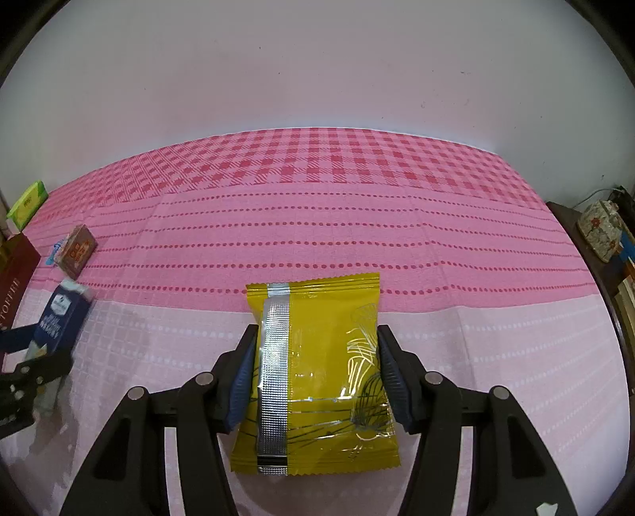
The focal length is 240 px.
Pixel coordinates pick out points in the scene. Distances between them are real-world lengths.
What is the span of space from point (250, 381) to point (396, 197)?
7.45 inches

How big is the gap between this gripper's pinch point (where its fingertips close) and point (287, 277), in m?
0.043

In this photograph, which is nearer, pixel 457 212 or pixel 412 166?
pixel 457 212

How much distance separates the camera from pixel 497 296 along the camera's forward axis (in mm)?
140

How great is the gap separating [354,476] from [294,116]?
0.398 meters

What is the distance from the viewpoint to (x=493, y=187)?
23.7cm

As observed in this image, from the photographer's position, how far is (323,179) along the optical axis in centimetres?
22.3

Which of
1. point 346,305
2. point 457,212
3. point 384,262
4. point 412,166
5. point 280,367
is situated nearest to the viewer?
point 280,367

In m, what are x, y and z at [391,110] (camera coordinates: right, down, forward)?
(0.113, -0.237, 0.299)

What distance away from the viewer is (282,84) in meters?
0.274

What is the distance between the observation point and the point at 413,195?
0.210 m

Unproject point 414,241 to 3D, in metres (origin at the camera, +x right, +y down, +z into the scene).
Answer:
(0.073, -0.020, 0.171)

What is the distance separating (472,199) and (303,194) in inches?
6.91

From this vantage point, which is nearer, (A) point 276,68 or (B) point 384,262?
(B) point 384,262

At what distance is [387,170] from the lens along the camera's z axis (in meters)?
0.239

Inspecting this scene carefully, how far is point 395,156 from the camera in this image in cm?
26.3

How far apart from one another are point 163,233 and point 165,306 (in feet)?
0.261

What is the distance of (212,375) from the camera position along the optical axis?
0.244 feet

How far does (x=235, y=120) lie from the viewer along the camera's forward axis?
31.1 centimetres

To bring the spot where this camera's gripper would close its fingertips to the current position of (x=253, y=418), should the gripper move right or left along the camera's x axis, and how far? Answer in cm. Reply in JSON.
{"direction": "left", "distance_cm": 2.6}

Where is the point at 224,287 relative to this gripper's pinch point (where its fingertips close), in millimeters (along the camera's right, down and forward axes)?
(-59, -25, 16)

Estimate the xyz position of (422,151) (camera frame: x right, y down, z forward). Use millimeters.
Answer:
(144, -159, 282)

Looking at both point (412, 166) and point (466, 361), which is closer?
point (466, 361)

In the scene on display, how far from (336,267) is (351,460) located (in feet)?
0.367

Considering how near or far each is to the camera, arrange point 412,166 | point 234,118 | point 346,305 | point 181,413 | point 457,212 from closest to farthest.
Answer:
point 181,413, point 346,305, point 457,212, point 412,166, point 234,118

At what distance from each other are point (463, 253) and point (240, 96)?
351 millimetres

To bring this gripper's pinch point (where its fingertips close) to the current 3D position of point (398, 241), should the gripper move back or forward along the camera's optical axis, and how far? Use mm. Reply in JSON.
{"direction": "forward", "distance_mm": 42}
